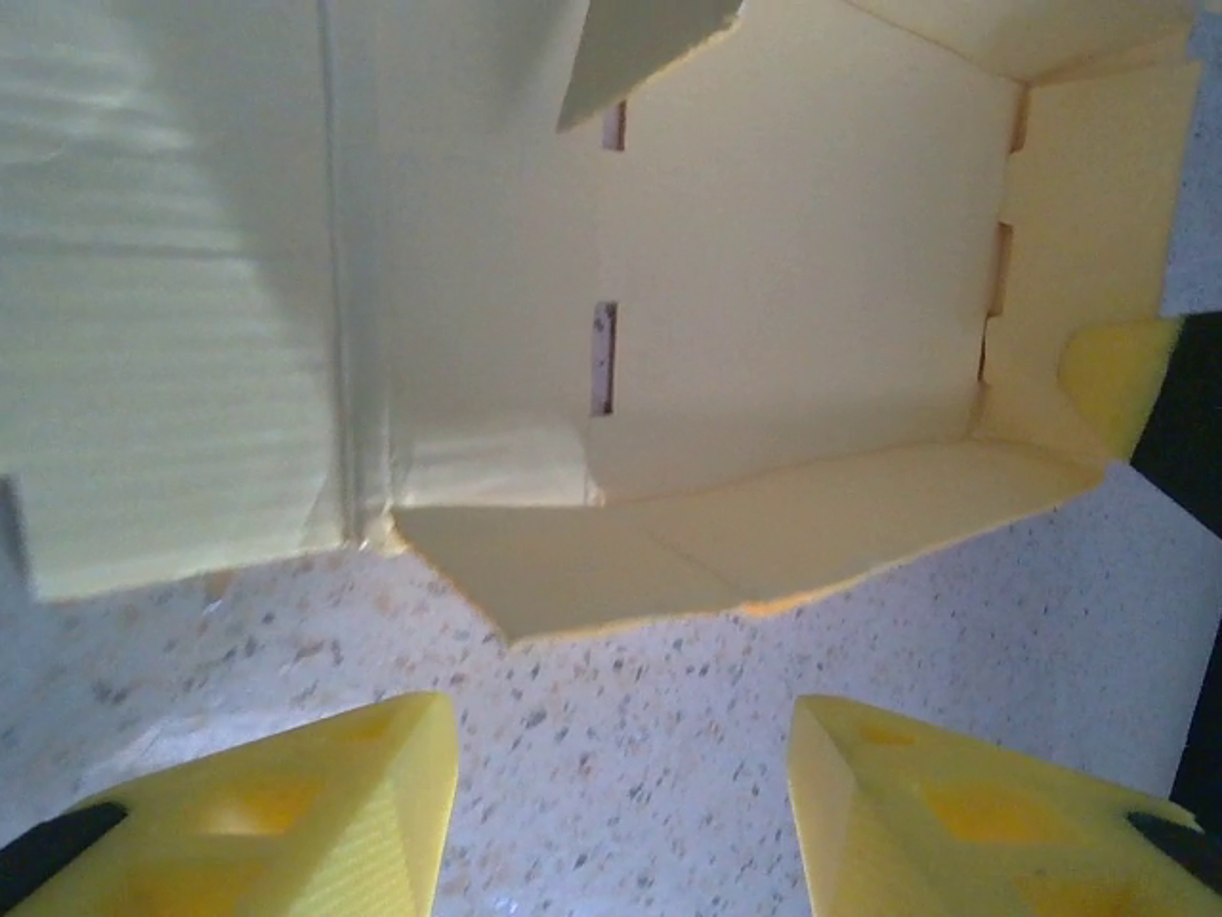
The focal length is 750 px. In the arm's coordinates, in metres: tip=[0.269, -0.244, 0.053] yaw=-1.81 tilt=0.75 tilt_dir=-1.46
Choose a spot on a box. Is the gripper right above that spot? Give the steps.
Box: at (711, 342)
Spot straight below the gripper: (455, 617)
Error right in the picture ~ 0.059 m
Error up in the picture ~ 0.042 m
Picture right, in the arm's axes = (cos(yaw), sin(yaw)) = (cos(-1.81), sin(-1.81)) = (-0.237, -0.972)
Picture up, in the arm's axes = (-sin(yaw), cos(yaw)) = (0.972, -0.237)
Move = error right * picture right + error up * picture up = 0.059 * (-0.237, -0.972) + 0.042 * (0.972, -0.237) = (0.027, -0.067) m
Target = tip + move = (0.269, -0.244) + (0.027, -0.067) = (0.296, -0.311) m
Length of the move = sqrt(0.027**2 + (-0.067)**2) = 0.072 m
Lined up (within 0.02 m)? 0.072 >= 0.02, so no
